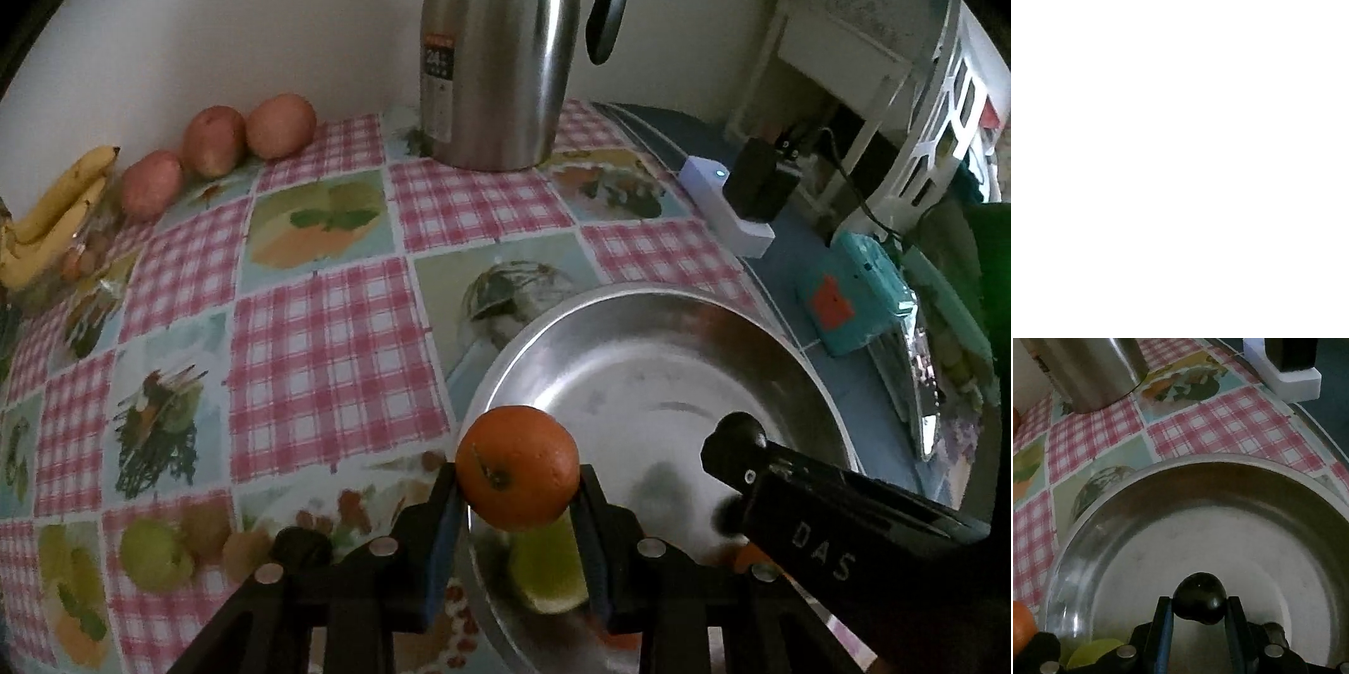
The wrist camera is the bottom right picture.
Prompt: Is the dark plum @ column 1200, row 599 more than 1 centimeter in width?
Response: Yep

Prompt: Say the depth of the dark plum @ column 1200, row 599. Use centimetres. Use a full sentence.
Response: The distance from the camera to the dark plum @ column 1200, row 599 comes out to 11.0 centimeters.

